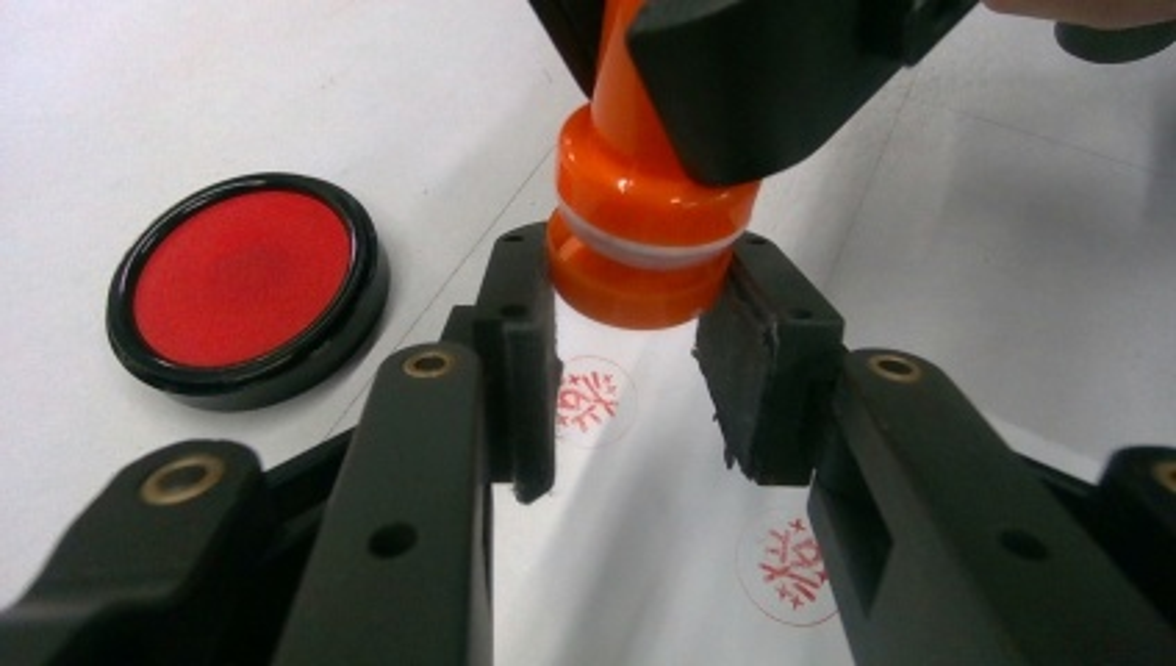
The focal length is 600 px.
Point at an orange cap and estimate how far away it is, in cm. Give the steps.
Position in the image: (647, 228)
Opposite edges: (561, 139), (749, 207)
Apparent size = sqrt((749 - 561)^2 + (207 - 139)^2) = 200 px
Actual size: about 2.5 cm
Distance from the camera = focal length * actual size / apparent size = 600 * 2.5 / 200 = 7.5 cm
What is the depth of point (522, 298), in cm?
7.7
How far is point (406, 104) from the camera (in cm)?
20.4
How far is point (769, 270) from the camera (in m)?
0.083
